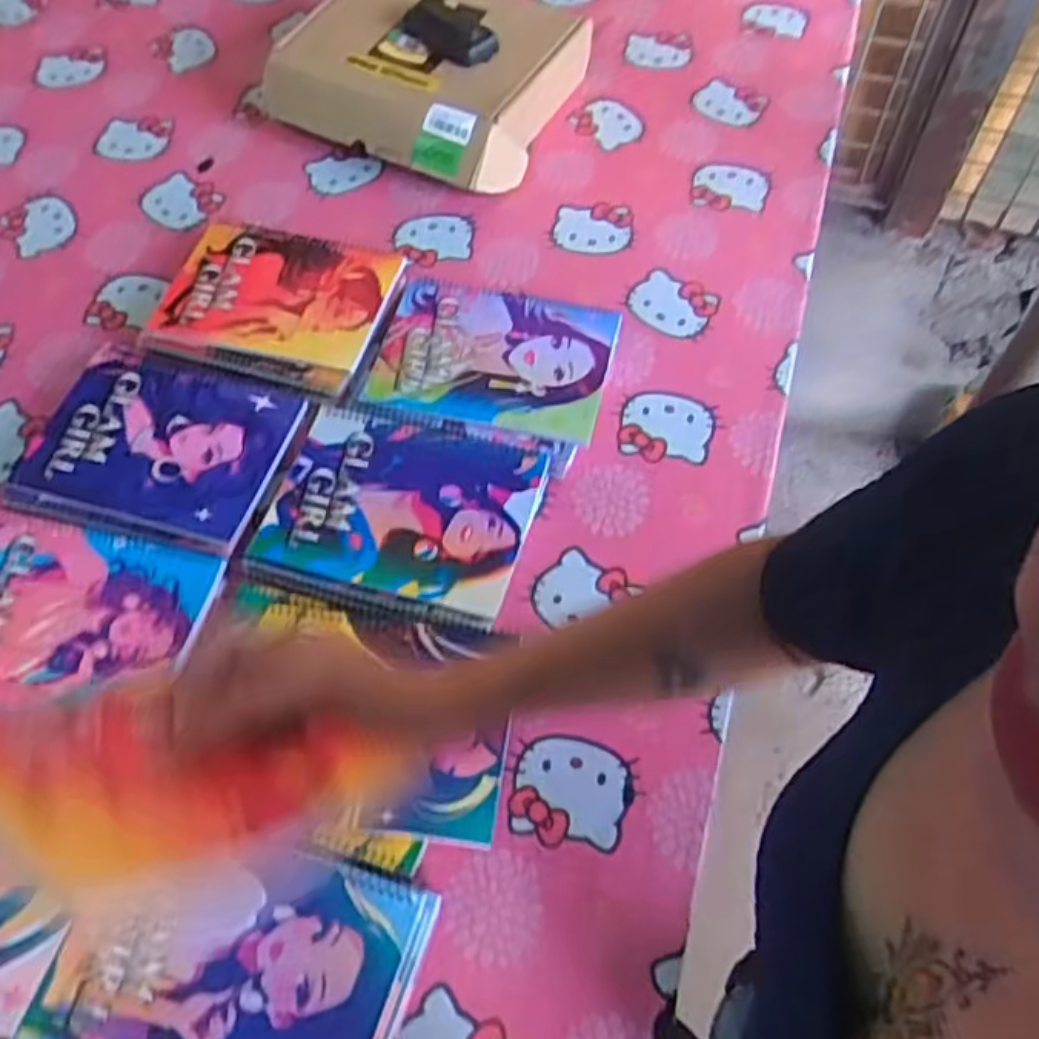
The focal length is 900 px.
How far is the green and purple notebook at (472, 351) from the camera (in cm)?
78.0
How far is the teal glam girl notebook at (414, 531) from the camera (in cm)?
70.0
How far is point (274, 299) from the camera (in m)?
0.810
